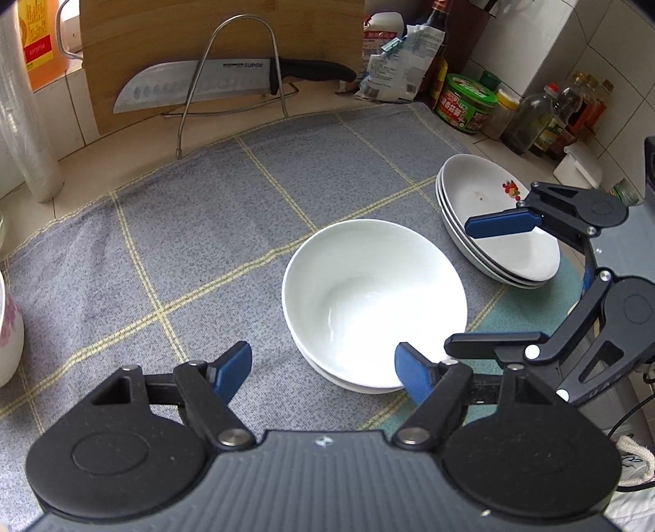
[request] How far from the grey checked cloth seen at column 205, row 213 is the point at column 137, row 215? Write numbers in words.
[reply] seventy millimetres
[request] So how far away from us is the knife rack seen at column 229, row 82 in this picture? Write numbers in words.
[reply] two hundred seventy millimetres
[request] Camera-to-point at column 137, row 215 range? Write numbers in words.
[reply] two hundred forty-six millimetres
[request] How far is the point at column 539, row 348 located from the knife rack seen at column 229, row 82? Write numbers in words.
[reply] three hundred fifty-one millimetres
